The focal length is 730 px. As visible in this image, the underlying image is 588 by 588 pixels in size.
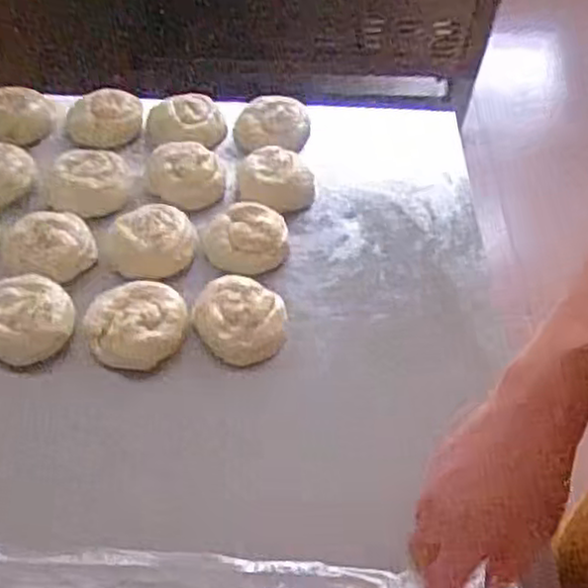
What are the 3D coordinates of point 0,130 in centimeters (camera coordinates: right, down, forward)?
(-34.6, -19.4, 86.8)

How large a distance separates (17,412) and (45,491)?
9.8 centimetres

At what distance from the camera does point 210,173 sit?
0.80 m

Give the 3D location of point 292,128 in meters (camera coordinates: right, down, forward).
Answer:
(-0.002, -0.195, 0.856)

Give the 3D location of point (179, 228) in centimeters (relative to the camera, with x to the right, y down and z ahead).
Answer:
(-11.6, -6.7, 74.8)

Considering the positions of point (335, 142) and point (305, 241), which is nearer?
point (305, 241)

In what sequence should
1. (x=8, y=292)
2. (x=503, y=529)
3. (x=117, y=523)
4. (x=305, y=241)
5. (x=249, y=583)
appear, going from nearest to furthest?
1. (x=503, y=529)
2. (x=249, y=583)
3. (x=8, y=292)
4. (x=305, y=241)
5. (x=117, y=523)

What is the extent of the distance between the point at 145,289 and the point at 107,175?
0.543 feet

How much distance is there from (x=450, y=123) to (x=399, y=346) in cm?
36.2

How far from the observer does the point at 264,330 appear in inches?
26.82

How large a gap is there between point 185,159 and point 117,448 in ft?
1.11

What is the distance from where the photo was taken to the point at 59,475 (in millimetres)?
843

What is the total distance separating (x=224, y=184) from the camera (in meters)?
0.80

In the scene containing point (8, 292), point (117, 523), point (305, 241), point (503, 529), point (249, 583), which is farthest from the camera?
point (117, 523)

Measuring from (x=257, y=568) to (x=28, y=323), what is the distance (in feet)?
0.95

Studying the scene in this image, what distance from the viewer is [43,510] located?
0.84 m

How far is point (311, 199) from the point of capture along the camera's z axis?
795 mm

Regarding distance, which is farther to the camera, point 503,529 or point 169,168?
point 169,168

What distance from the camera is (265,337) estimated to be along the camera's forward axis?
68.0 cm

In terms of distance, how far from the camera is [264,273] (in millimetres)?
742

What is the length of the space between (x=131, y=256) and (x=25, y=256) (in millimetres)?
100

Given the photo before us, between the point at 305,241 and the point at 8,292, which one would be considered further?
the point at 305,241

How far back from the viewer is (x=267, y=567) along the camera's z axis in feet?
1.88
